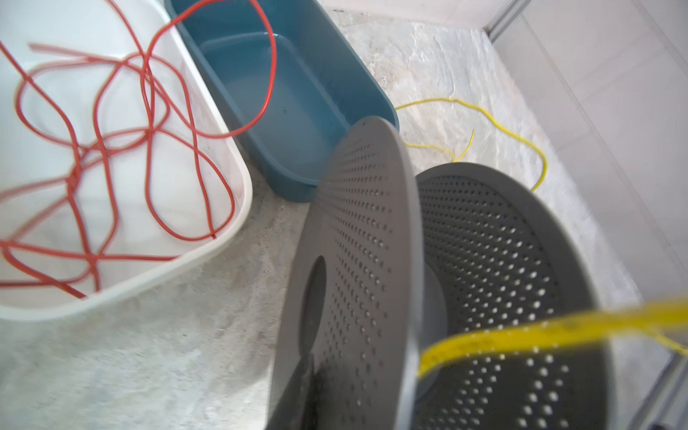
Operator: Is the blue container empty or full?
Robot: The blue container looks empty inside.
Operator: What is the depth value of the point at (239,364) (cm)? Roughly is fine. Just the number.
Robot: 21
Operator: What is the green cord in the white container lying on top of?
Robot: The cord there is red, not green; it lies on the container's white bottom.
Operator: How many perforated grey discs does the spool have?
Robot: The spool has two perforated grey discs.
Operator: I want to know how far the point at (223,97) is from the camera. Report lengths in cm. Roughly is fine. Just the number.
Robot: 20
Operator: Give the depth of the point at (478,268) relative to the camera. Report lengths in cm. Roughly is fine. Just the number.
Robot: 13
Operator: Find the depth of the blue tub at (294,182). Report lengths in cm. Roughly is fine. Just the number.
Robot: 20
